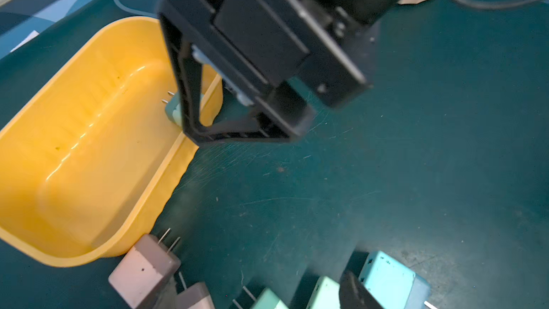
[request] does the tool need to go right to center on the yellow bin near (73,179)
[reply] Nope
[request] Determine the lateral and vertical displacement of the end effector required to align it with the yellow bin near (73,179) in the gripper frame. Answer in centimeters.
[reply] left by 19.8; down by 6.6
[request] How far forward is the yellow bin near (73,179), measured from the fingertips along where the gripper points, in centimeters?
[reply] 14.7
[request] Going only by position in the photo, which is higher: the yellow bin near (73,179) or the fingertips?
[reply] The yellow bin near (73,179)
